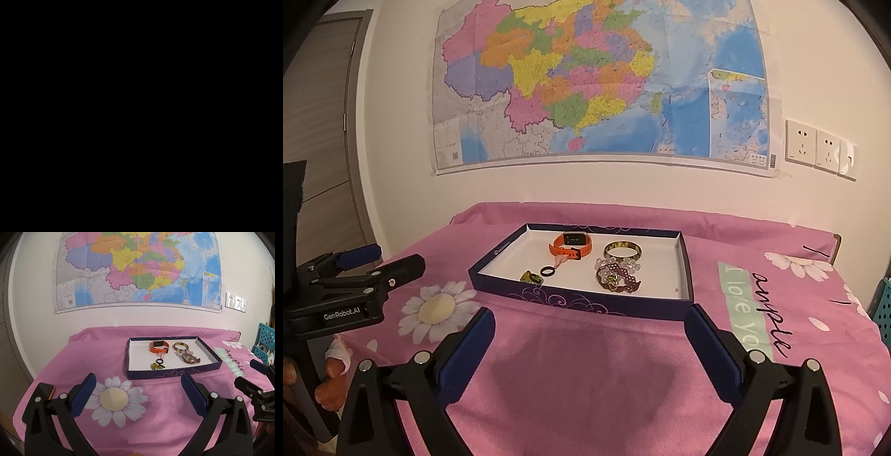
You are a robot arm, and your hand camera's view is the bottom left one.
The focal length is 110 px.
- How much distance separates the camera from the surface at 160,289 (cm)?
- 42.1 centimeters
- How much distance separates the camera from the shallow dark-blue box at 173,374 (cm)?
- 25.8 centimeters
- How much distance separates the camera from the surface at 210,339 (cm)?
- 43.1 centimeters
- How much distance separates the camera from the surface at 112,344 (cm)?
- 42.5 centimeters
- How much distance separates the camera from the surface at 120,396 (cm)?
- 21.1 centimeters
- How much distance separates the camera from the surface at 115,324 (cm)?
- 49.9 centimeters
